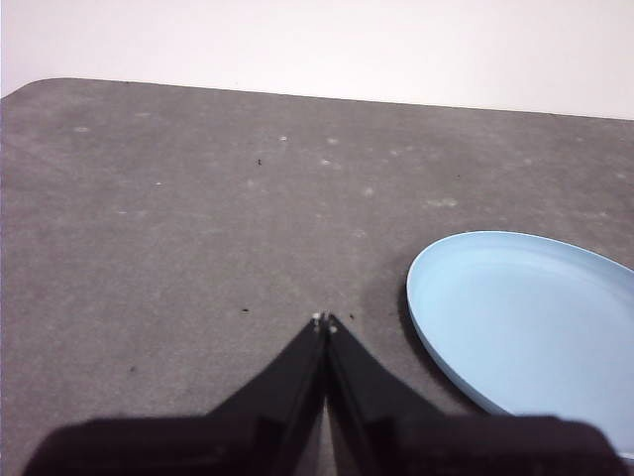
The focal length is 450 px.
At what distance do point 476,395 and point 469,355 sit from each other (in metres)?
0.042

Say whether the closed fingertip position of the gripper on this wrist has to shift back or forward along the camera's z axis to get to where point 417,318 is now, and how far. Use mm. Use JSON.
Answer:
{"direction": "forward", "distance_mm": 153}

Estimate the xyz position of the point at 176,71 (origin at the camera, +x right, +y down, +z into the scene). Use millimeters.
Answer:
(-230, -260, 702)

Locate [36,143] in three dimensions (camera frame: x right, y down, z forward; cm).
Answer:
(-31.1, -10.3, 48.7)

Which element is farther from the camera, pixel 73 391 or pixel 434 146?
pixel 434 146

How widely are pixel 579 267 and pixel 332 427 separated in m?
0.330

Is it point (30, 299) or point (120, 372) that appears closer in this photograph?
point (120, 372)

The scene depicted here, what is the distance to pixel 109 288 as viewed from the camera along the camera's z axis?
308 millimetres

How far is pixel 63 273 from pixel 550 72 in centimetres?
76.9

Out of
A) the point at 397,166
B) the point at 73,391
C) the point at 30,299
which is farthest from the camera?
the point at 397,166

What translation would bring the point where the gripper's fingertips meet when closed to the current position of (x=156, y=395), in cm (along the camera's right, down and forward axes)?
(-9.0, 5.7, 11.0)

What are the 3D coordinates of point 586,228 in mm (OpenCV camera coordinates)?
(268, -11, 462)

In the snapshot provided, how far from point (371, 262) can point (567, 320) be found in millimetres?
148

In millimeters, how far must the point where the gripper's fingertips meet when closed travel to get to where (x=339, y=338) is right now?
20

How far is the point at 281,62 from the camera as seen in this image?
0.708m

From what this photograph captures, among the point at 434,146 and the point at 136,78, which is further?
the point at 136,78

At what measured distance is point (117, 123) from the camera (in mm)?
559

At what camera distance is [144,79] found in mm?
705

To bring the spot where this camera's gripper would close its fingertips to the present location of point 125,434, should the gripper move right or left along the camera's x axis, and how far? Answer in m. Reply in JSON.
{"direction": "left", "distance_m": 0.024}

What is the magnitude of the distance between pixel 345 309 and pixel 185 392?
0.119 meters

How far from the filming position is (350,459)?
3.48 inches

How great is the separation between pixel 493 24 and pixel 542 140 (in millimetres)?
197

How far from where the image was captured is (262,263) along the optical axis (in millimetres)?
350

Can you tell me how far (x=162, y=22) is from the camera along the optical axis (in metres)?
0.663

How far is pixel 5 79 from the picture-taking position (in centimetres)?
68.7

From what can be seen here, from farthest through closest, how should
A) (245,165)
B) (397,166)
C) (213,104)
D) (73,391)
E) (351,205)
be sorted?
(213,104), (397,166), (245,165), (351,205), (73,391)

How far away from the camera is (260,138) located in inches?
22.49
